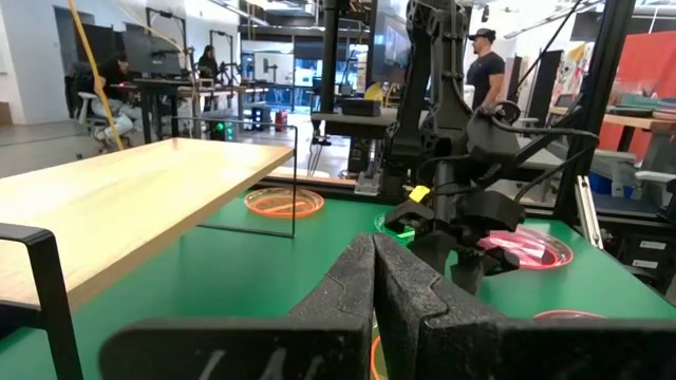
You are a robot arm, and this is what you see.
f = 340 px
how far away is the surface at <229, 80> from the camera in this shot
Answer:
approximately 448.6 centimetres
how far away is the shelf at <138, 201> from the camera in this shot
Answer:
approximately 27.4 centimetres
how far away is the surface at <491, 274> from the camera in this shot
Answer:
approximately 45.5 centimetres
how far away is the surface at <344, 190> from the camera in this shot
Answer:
approximately 77.9 centimetres
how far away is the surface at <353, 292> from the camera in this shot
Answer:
approximately 6.7 centimetres
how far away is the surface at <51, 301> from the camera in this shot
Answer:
approximately 15.7 centimetres
